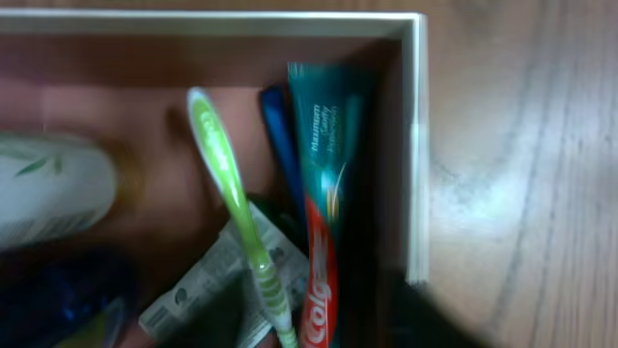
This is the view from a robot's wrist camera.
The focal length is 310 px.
The lateral and vertical move bringing the gripper in line with the toothpaste tube at (321, 130) is 0.005 metres right and 0.029 metres up.
Projected onto the approach axis, the distance from the fingertips to the toothpaste tube at (321, 130) comes to 0.060 metres.
